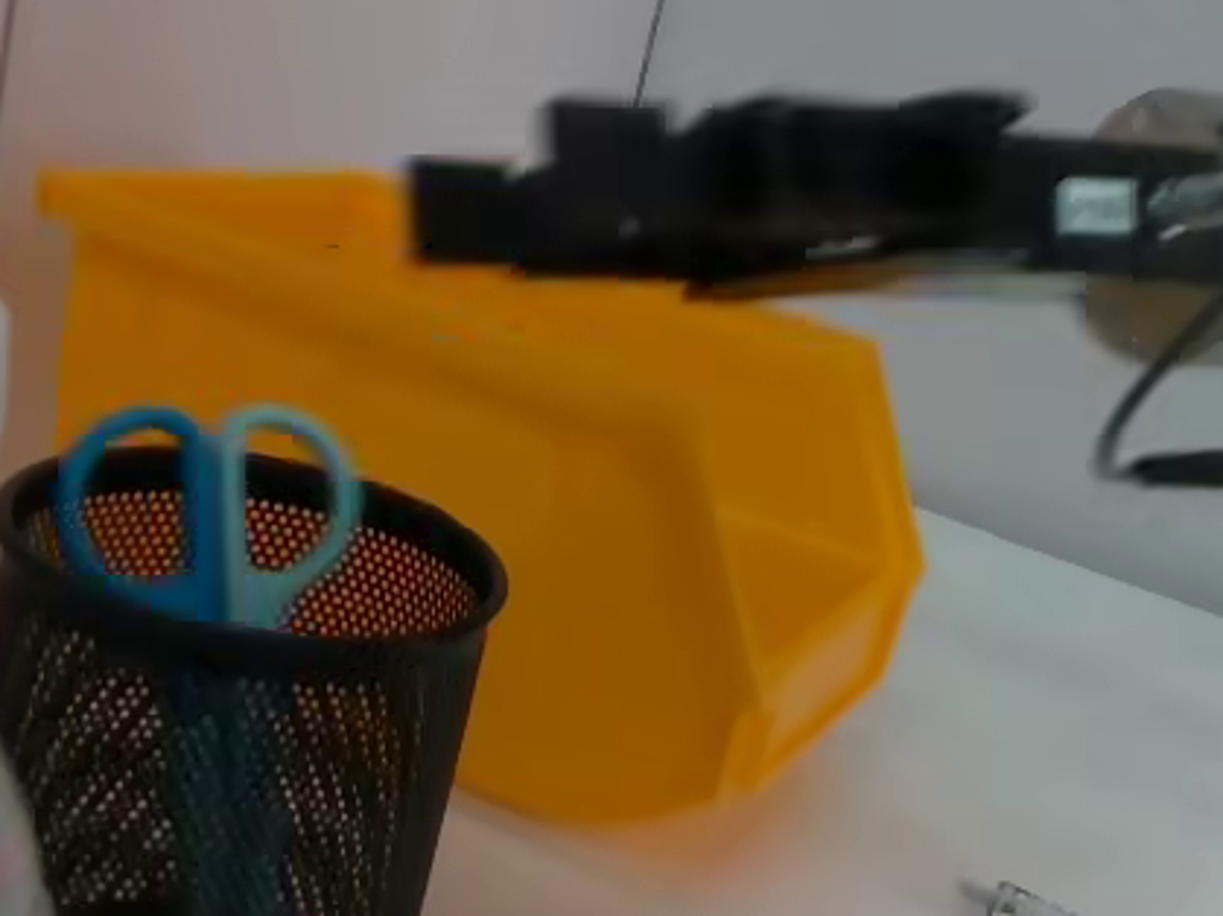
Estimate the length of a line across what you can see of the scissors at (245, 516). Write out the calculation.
True size ~ 5.5 cm
Edge pixels: (59, 516), (357, 516)
Size in pixels = 357 - 59 = 298 px
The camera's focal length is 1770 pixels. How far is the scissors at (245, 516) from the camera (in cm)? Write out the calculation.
Depth = focal length * true size / size in pixels = 1770 * 5.5 / 298 = 32.7 cm
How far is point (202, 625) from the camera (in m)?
0.272
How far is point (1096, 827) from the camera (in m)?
0.537
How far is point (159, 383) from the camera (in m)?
0.444
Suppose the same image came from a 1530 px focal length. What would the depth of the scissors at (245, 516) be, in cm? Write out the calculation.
Depth = focal length * true size / size in pixels = 1530 * 5.5 / 298 = 28.2 cm
